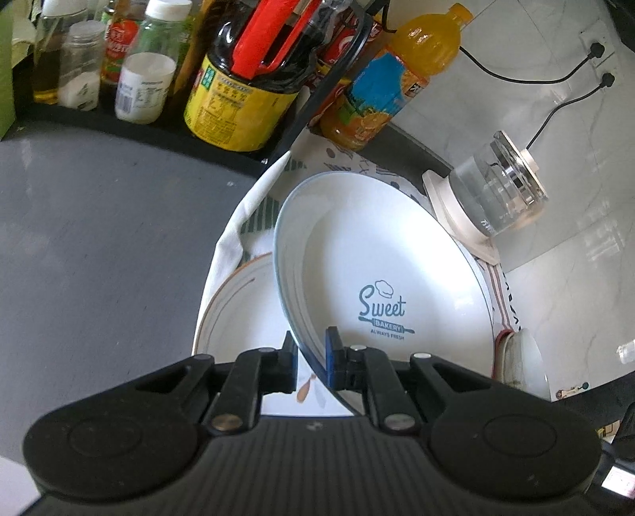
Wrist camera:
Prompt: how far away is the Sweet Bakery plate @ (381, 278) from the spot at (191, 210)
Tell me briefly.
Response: Estimated: 18.0 cm.

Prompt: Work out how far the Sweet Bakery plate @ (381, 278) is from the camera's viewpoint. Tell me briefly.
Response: That's 22.8 cm.

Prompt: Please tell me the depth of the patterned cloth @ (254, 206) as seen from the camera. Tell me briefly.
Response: I'd estimate 25.9 cm.

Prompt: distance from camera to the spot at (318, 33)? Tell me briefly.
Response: Its depth is about 20.2 cm.

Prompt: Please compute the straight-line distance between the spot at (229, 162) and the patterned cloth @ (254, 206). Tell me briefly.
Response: About 7.1 cm.

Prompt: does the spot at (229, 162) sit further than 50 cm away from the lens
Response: No.

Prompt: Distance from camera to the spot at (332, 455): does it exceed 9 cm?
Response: No.

